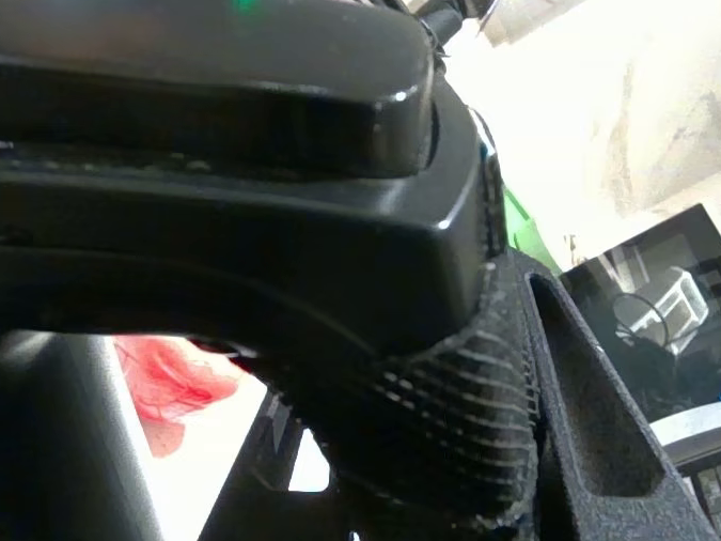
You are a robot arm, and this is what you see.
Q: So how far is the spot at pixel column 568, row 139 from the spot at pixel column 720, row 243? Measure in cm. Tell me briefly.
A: It comes to 74.7 centimeters.
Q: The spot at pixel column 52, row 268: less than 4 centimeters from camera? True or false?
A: false
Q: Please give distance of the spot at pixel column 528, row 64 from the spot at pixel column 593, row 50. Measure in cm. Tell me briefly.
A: Estimated: 22.9 centimeters.
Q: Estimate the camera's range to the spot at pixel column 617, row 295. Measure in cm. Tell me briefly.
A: Estimated at 86.5 centimeters.
